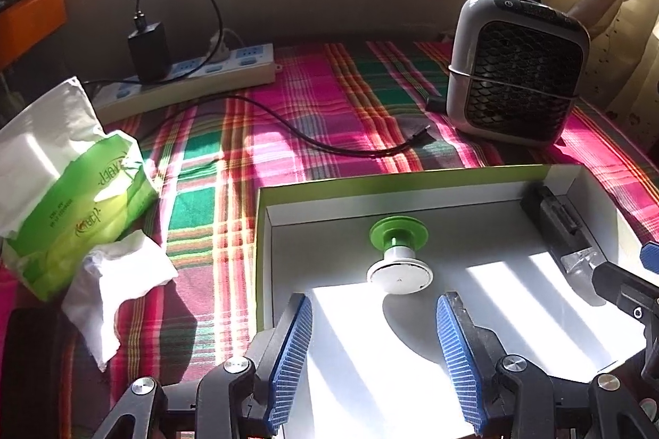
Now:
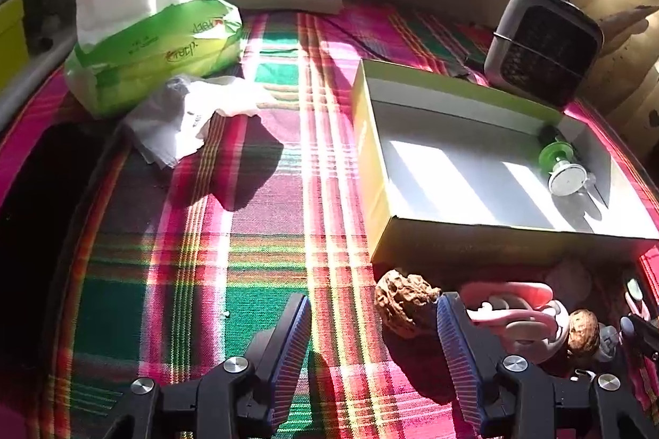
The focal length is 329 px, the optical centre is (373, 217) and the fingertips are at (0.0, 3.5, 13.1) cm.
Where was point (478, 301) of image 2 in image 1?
out of view
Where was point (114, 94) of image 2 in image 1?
[46, 283]
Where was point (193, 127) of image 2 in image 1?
[110, 323]
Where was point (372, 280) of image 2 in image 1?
out of view
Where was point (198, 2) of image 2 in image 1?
[97, 146]
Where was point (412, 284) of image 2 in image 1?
out of view
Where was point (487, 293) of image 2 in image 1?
out of view
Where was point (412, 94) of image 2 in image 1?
[332, 208]
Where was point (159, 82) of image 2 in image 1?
[79, 260]
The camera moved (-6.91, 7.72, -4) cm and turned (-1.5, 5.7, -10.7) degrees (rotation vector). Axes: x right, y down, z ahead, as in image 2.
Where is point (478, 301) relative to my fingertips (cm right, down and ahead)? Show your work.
Same point in image 1: out of view, so can't triangulate
Depth by eye: about 13.7 cm
Right of the camera: about 4.7 cm
Down from the camera: about 3.7 cm
Offset = (right, down, depth) - fingertips = (4.7, 3.7, 13.7) - (0.0, 3.5, 13.1) = (4.7, 0.2, 0.6) cm
Would closing now pinch that exact spot? maybe
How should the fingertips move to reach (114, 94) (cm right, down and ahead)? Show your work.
Same point in image 1: (46, 283)
Lens distortion: too large to triangulate
Depth by eye: about 15.0 cm
Right of the camera: about -16.5 cm
Down from the camera: about -7.8 cm
Offset = (right, down, depth) - fingertips = (-16.5, -7.8, 15.0) - (0.0, 3.5, 13.1) = (-16.5, -11.3, 1.9) cm
Would closing now pinch that exact spot? no
